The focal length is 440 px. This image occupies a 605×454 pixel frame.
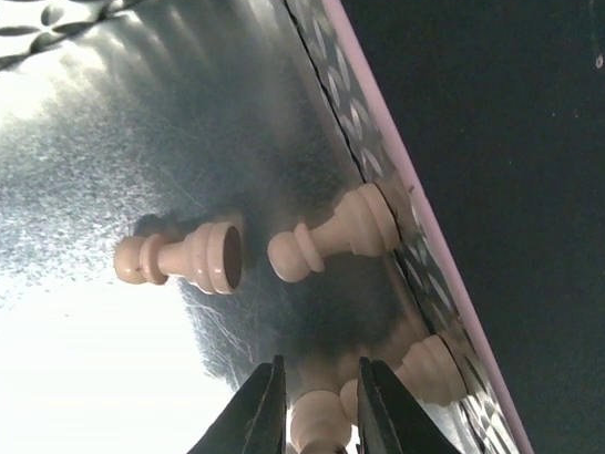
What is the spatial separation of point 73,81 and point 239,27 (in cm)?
4.1

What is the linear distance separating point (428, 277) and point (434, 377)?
0.03 metres

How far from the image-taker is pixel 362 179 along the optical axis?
10.5cm

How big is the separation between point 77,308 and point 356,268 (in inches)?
2.79

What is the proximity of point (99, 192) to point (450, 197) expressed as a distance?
0.285ft

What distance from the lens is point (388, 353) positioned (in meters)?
0.11

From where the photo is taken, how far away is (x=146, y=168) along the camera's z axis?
10.5 cm

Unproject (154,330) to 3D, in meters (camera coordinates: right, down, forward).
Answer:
(-0.037, 0.026, 0.110)

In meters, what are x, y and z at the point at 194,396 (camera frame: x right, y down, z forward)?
(-0.028, 0.044, 0.112)

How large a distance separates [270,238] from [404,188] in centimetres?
5.2

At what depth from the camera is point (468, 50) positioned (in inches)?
4.15

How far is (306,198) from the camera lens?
0.349 ft

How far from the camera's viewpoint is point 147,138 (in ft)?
0.34

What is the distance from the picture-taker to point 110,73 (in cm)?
10.3

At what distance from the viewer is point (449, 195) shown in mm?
109

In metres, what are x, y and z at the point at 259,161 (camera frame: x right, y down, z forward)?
(-0.010, -0.016, 0.105)

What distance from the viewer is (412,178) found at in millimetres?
60
